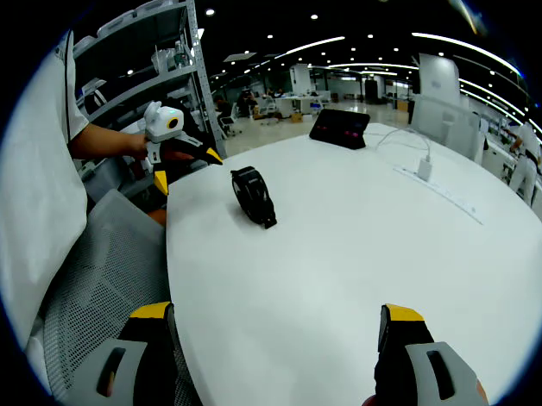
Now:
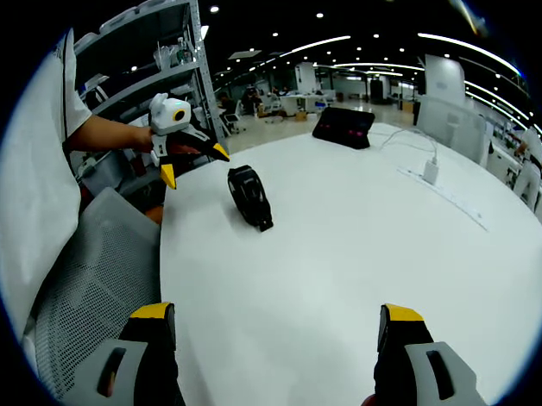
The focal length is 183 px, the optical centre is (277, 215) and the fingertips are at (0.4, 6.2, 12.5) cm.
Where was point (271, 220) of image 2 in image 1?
[275, 218]
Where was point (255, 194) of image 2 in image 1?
[260, 193]
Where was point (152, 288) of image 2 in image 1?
[159, 287]
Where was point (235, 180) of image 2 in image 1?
[239, 181]
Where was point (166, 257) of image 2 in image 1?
[173, 256]
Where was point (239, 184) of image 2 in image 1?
[244, 184]
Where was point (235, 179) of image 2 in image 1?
[239, 180]
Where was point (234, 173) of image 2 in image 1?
[237, 174]
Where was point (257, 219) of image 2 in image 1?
[261, 217]
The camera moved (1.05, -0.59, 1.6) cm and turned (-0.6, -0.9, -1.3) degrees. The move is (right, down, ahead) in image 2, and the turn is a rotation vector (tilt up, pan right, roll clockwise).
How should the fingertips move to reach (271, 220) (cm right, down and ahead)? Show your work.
In image 1: (275, 218)
Lens distortion: small
Without the rotation = (275, 218) rotated by (0.6, 0.9, 1.3) degrees = (278, 216)
Parallax in x = 278 - 271 = 7 px, too small to triangulate
Estimated depth ~ 29.7 cm
Right of the camera = (x - centre x) * depth / focal length = (271 - 277) * 29.7 / 183 = -1.0 cm
Down from the camera = (y - centre y) * depth / focal length = (220 - 215) * 29.7 / 183 = 0.8 cm
From the fingertips = (right, down, depth) - fingertips = (-1.0, 0.8, 29.7) - (0.4, 6.2, 12.5) = (-1.4, -5.4, 17.2) cm
Between the fingers? no
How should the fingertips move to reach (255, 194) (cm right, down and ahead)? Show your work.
In image 1: (260, 193)
Lens distortion: small
Without the rotation = (260, 193) rotated by (0.6, 0.9, 1.3) degrees = (263, 191)
Parallax in x = 263 - 255 = 8 px, too small to triangulate
Estimated depth ~ 28.2 cm
Right of the camera = (x - centre x) * depth / focal length = (255 - 277) * 28.2 / 183 = -3.4 cm
Down from the camera = (y - centre y) * depth / focal length = (194 - 215) * 28.2 / 183 = -3.2 cm
From the fingertips = (right, down, depth) - fingertips = (-3.4, -3.2, 28.2) - (0.4, 6.2, 12.5) = (-3.8, -9.4, 15.7) cm
Between the fingers? no
